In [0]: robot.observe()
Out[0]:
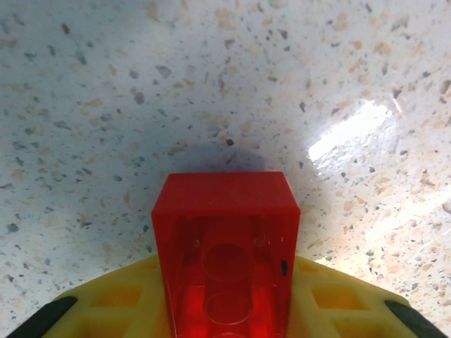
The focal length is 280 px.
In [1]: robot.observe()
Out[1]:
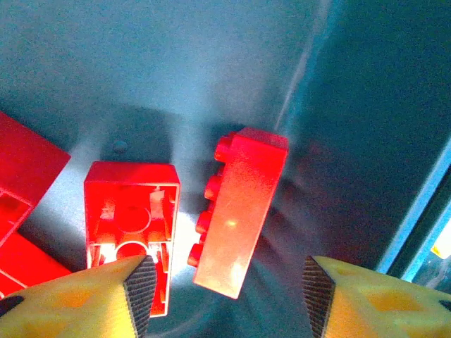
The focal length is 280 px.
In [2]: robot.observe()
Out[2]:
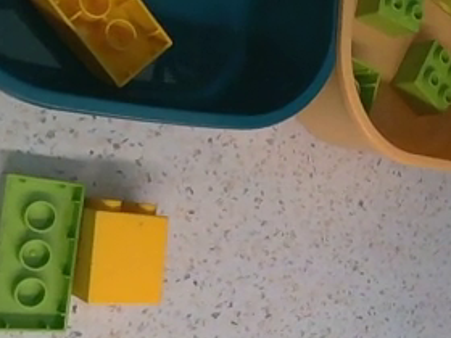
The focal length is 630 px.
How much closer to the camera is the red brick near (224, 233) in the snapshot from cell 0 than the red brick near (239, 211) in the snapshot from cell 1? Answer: 4.2 centimetres.
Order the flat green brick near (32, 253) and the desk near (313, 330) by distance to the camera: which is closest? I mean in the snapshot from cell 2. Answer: The flat green brick.
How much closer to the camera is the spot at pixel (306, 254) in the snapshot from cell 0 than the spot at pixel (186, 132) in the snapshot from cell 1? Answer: 2.1 centimetres.
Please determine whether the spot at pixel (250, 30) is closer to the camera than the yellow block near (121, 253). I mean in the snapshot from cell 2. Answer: No.
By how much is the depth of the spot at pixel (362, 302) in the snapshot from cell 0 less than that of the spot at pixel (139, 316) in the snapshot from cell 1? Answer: 2.2 centimetres.
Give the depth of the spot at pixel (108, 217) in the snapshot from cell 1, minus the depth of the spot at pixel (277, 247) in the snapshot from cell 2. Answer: -23.8 centimetres.
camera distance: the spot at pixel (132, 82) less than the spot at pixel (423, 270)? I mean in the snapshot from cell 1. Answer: Yes.
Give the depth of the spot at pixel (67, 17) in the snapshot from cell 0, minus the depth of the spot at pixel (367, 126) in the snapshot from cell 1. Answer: -2.7 centimetres.
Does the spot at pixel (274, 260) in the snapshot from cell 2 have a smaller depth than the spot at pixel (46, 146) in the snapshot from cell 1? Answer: No.
